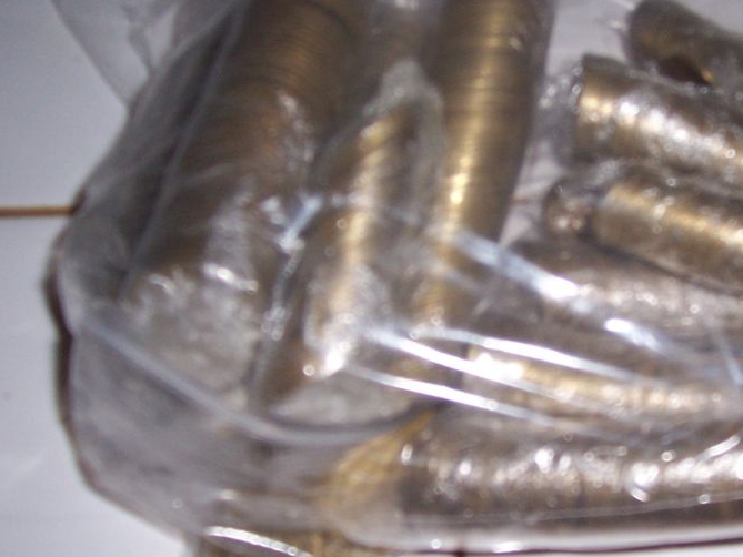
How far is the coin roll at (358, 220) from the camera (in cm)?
20.6
